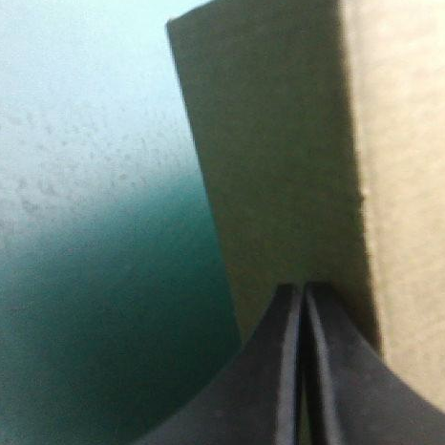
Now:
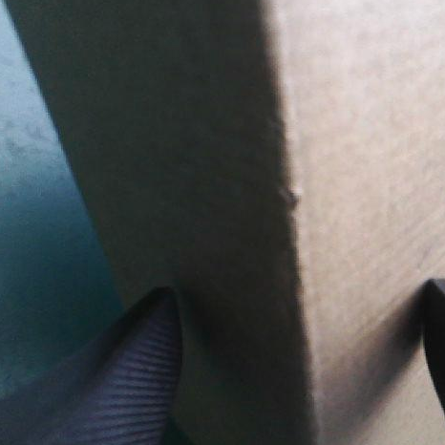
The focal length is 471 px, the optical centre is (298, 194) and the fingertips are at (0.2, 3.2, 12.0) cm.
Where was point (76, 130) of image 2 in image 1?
[216, 172]
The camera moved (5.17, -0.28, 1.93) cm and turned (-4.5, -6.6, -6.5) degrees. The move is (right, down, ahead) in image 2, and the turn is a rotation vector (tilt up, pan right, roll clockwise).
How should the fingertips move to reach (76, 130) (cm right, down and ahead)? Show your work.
Match in image 1: (216, 172)
Lens distortion: small
With the camera's turn undone = (216, 172) rotated by (4.5, 6.6, 6.5) degrees = (276, 129)
Disparity in x = 276 - 76 = 200 px
Pixels from centre = 276 - 298 = -22 px
Depth = (focal length * move right - pixels from centre * move ahead) / disparity = (471 * 5.17 - (-22) * 1.93) / 200 = (2435.07 - (-42.46)) / 200 = 2477.53 / 200 = 12.4 cm
Right of the camera = (x - centre x) * depth / focal length = (76 - 298) * 12.4 / 471 = -5.8 cm
Down from the camera = (y - centre y) * depth / focal length = (130 - 194) * 12.4 / 471 = -1.7 cm
Offset = (right, down, depth) - fingertips = (-5.8, -1.7, 12.4) - (0.2, 3.2, 12.0) = (-6.0, -4.9, 0.4) cm
Between the fingers? no
